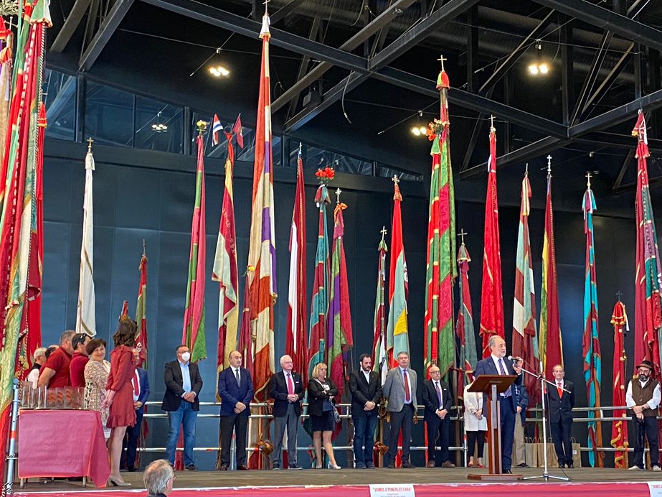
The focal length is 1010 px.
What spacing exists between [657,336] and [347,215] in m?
7.47

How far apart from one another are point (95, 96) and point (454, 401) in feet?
29.3

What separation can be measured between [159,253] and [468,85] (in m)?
6.33

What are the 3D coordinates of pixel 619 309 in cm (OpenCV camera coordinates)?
(463, 97, 1604)

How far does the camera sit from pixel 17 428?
7.90 meters

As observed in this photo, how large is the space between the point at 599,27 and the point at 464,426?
24.1 feet

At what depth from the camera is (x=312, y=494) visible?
8.31 metres

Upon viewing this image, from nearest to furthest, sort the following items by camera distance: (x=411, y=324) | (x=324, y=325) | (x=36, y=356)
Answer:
(x=36, y=356), (x=324, y=325), (x=411, y=324)

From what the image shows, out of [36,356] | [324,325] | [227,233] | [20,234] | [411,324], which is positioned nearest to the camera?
[20,234]

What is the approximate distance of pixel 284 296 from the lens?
18991 mm

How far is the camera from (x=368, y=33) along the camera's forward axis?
15389 millimetres

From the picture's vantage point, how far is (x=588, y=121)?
17.3 m

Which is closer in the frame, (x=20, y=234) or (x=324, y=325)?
(x=20, y=234)

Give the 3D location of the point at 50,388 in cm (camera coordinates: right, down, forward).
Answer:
(-244, 123, 893)

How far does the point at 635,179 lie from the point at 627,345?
368 centimetres

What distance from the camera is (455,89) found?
56.1ft

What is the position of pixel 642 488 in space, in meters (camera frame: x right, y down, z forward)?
(3.00, 2.30, 9.59)

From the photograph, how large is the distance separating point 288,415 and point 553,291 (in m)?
5.49

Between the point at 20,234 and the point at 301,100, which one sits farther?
the point at 301,100

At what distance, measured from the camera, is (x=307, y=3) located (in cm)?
1646

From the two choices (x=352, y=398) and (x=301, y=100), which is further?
(x=301, y=100)

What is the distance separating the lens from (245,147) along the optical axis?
1987 centimetres

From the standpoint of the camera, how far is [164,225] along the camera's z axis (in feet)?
61.5
